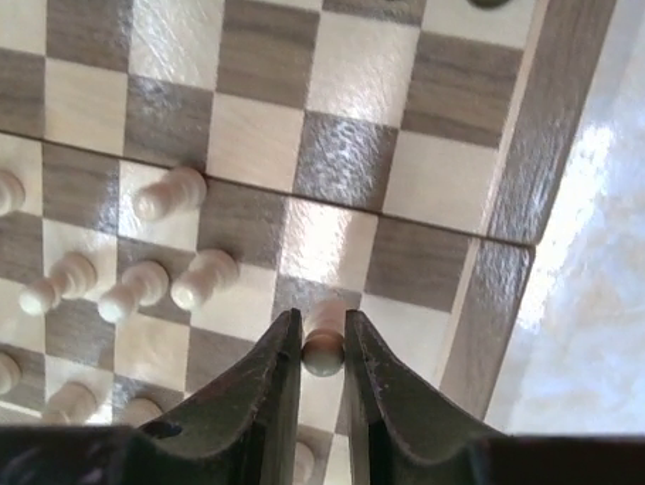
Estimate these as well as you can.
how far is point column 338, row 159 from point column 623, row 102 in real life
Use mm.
97mm.
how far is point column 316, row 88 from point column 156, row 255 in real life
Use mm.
84mm.
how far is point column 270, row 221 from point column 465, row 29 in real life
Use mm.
86mm.
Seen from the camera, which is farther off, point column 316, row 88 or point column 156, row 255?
Point column 156, row 255.
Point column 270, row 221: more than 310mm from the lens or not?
No.
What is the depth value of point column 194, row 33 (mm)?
178mm.
